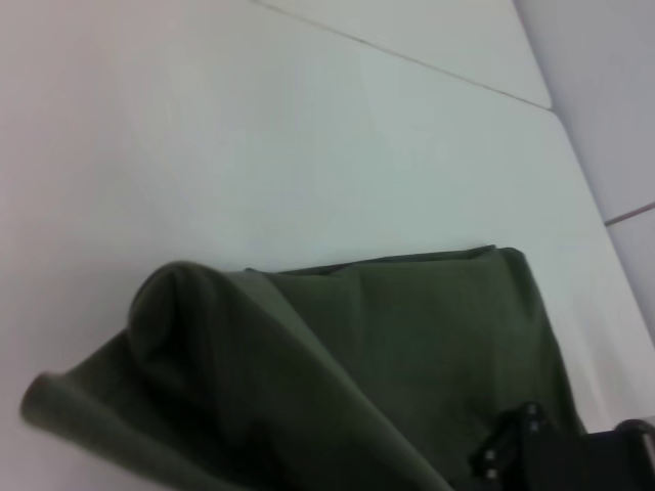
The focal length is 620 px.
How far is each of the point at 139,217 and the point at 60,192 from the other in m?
0.041

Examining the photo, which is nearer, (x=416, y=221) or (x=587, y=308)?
(x=416, y=221)

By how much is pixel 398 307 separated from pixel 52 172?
24.0cm

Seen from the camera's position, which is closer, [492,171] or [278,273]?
[278,273]

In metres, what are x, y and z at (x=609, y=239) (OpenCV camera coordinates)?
(0.392, -0.013, 0.855)

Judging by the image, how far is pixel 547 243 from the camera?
2.296 feet

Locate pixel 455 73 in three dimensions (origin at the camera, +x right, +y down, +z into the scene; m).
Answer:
(0.148, -0.194, 0.689)

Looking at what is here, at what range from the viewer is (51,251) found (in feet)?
0.930

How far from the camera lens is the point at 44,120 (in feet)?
1.000

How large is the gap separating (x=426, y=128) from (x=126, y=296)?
37.6 cm

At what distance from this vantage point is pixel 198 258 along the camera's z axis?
0.340m

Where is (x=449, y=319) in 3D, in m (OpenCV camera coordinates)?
(0.097, 0.053, 0.469)

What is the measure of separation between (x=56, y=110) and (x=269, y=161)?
14.0cm

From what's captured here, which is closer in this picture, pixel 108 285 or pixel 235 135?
pixel 108 285

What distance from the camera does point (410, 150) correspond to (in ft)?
1.821

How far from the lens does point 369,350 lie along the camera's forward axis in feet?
1.307

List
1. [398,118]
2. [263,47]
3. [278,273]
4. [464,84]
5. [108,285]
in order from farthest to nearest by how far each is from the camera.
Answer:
[464,84]
[398,118]
[263,47]
[278,273]
[108,285]

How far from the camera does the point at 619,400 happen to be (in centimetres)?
68.2

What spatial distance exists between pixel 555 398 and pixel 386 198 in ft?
0.787

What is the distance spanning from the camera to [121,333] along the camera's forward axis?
28.6cm

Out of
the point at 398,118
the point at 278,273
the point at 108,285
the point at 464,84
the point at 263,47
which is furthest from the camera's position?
the point at 464,84

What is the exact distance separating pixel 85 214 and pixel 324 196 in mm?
182

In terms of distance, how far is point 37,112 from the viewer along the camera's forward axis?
0.304m
